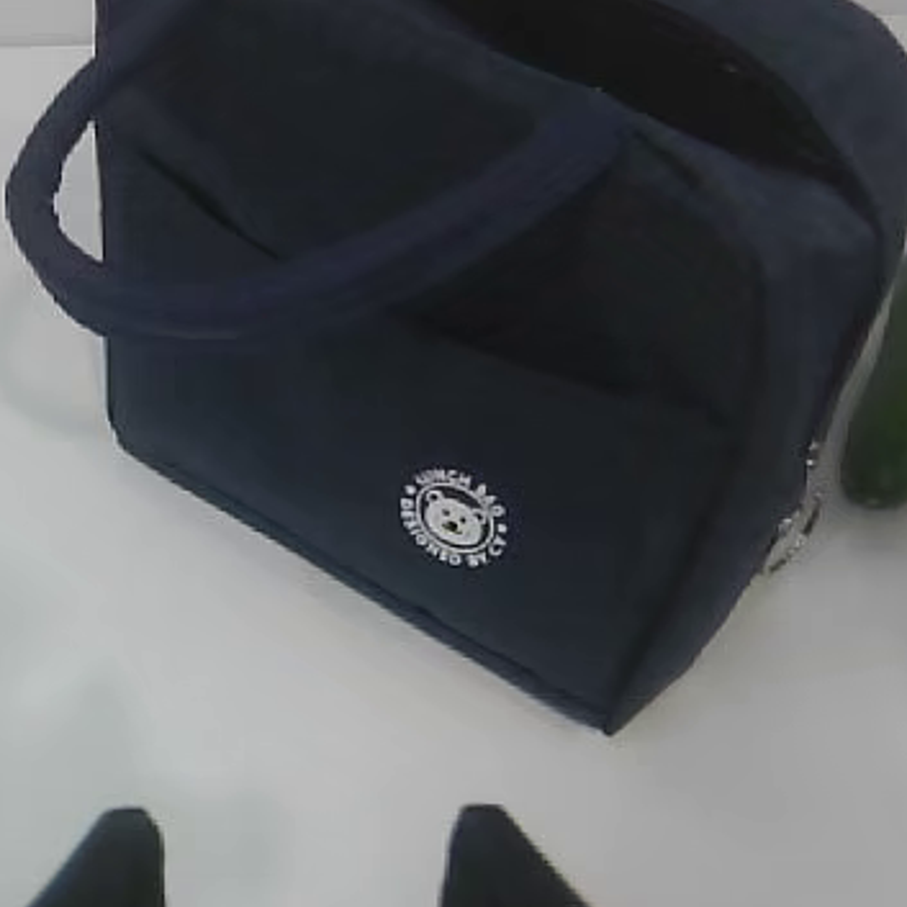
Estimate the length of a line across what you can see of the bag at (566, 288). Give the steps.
True size ≈ 21.1 cm
Edge pixels: (87, 63), (836, 416)
Size in pixels = √((836 - 87)² + (416 - 63)²) = 828 px
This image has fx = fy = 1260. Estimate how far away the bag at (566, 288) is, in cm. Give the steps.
Depth = focal length × true size / size in pixels = 1260 × 21.1 / 828 = 32.1 cm
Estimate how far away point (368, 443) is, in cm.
36.3
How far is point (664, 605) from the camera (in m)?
0.342
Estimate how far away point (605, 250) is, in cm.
28.4
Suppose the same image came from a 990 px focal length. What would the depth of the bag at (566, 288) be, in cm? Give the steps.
Depth = focal length × true size / size in pixels = 990 × 21.1 / 828 = 25.2 cm
